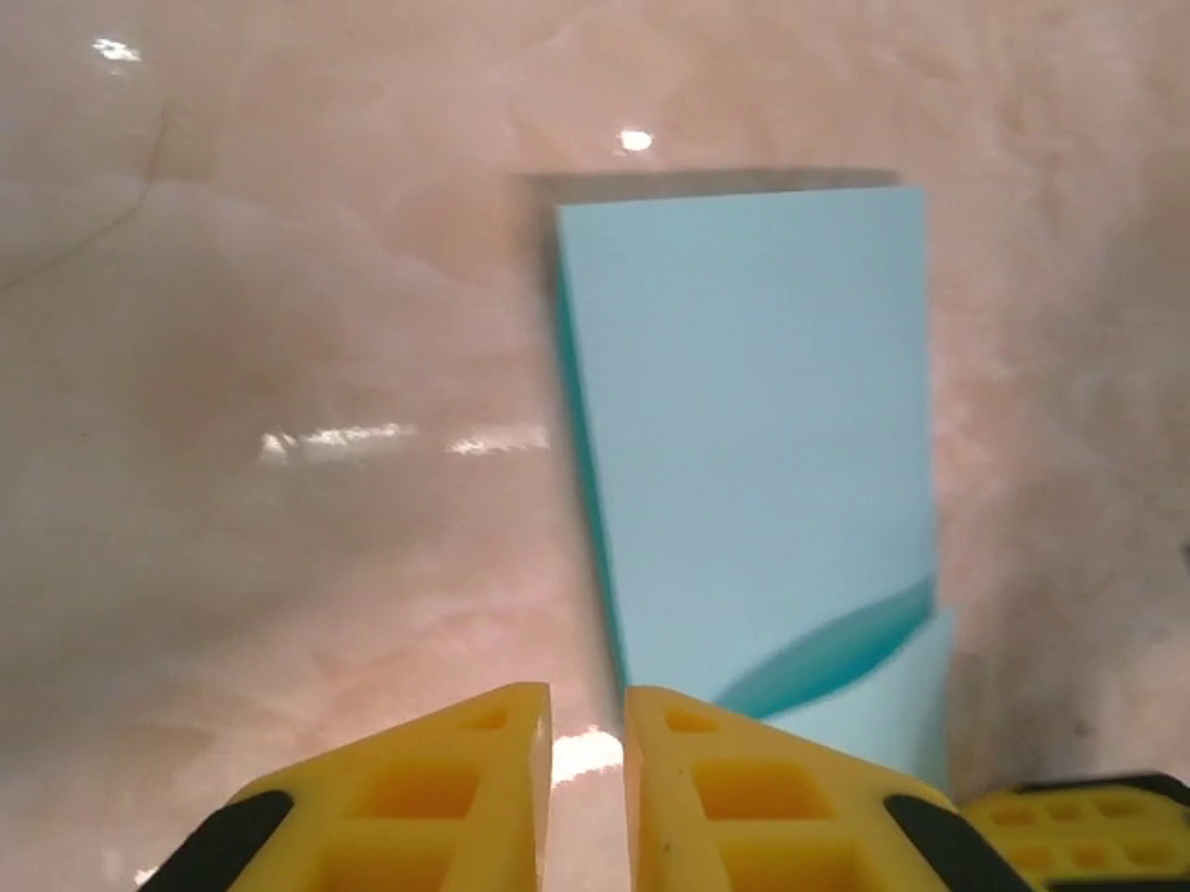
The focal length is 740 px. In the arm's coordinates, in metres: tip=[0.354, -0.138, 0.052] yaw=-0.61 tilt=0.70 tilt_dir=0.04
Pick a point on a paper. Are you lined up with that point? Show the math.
Paper: at (746, 344)
Where the gripper would land, going straight down: (469, 643)
Offset right in the image ≈ 0.059 m
Offset up in the image ≈ 0.053 m
Image right, in the arm's axes = (cos(yaw), sin(yaw)) = (cos(-0.61), sin(-0.61)) = (0.820, -0.573)
Image up, in the arm's axes = (-sin(yaw), cos(yaw)) = (0.573, 0.820)
Move = offset right × image right + offset up × image up = 0.059 × (0.820, -0.573) + 0.053 × (0.573, 0.820) = (0.079, 0.010) m
Goal = tip + move = (0.354, -0.138) + (0.079, 0.010) = (0.433, -0.128) m
Distance to move = √(0.079² + 0.010²) = 0.080 m
Lined up (within 0.02 m)? 0.080 ≥ 0.02, so no
